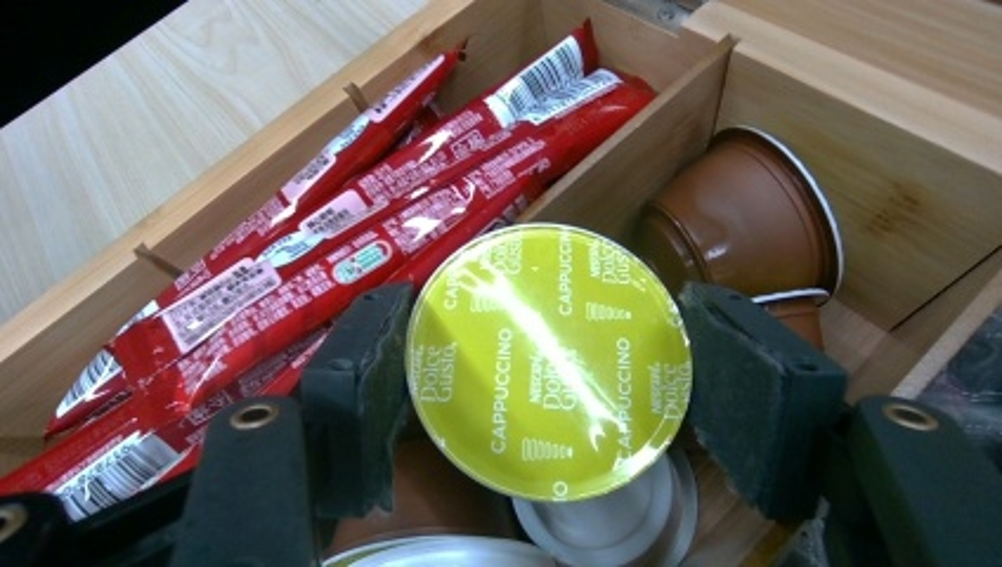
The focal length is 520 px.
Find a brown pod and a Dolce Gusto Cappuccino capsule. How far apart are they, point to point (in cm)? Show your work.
Brown pod: pixel (738, 230), depth ≈ 11.9 cm
Dolce Gusto Cappuccino capsule: pixel (551, 360), depth ≈ 8.5 cm
Gap in the image plane ≈ 5.3 cm
Depth gap = 11.9 - 8.5 = 3.4 cm
Distance = √(gap in the image plane² + depth gap²) = √(5.3² + 3.4²) = 6.3 cm
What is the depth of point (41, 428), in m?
0.144
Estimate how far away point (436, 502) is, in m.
0.110
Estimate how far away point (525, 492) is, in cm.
7.9
